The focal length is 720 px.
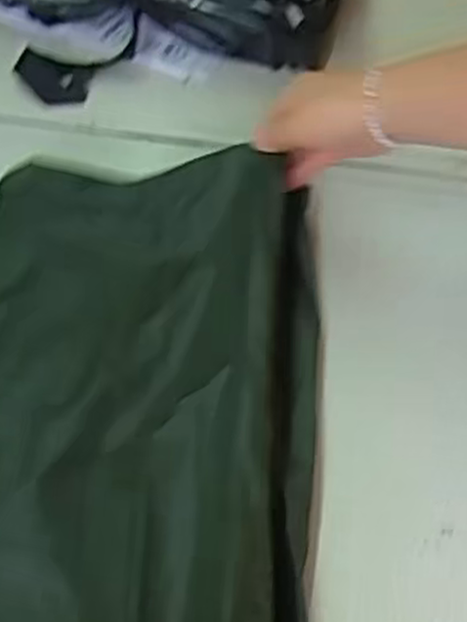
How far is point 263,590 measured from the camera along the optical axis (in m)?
0.37

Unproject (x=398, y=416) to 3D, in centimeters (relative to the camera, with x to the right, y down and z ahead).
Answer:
(12.1, 7.9, 52.5)

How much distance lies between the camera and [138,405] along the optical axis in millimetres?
472

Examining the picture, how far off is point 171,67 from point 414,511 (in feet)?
1.57

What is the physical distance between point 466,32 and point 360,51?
11.3 centimetres

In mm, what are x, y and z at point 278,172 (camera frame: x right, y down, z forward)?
(34, -100, 587)

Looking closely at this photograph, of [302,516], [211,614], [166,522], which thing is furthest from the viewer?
[302,516]

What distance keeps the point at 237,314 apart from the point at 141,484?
137 mm

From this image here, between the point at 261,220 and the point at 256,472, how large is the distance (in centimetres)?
20.3

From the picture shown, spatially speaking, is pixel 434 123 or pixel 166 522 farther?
pixel 434 123

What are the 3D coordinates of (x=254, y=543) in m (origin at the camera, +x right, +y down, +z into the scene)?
(0.012, 0.132, 0.389)

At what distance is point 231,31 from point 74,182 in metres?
0.21

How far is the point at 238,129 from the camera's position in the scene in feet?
2.26

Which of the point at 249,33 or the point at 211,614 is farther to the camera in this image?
the point at 249,33

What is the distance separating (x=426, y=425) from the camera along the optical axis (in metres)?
0.52

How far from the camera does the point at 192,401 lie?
45.8 cm

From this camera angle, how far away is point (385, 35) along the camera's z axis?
0.86m

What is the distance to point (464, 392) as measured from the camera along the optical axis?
542 mm

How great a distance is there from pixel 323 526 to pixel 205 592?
0.12m

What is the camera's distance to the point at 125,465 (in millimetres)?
445

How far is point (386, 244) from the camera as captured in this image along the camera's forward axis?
0.63 metres

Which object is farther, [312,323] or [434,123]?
[312,323]

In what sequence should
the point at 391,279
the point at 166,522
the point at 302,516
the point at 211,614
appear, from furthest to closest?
the point at 391,279, the point at 302,516, the point at 166,522, the point at 211,614
